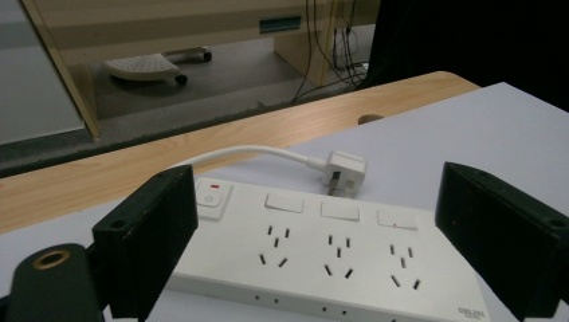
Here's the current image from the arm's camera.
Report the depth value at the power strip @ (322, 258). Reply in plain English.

Its depth is about 199 mm.

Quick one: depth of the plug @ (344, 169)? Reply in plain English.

Looks like 257 mm.

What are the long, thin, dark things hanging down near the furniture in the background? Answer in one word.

Cables

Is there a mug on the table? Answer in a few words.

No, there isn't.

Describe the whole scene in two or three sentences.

A white power strip lies on a pale surface on a wooden table, with its cable curving behind it and its plug resting unplugged beside it. Two black gripper fingers come in from the left and right. In the background there is a grey floor with wooden furniture, dark cables and a light-coloured base on casters.

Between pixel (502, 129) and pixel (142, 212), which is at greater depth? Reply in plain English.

Pixel (502, 129) is the farther one.

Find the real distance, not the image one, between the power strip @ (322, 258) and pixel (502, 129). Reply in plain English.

Somewhere around 322 mm.

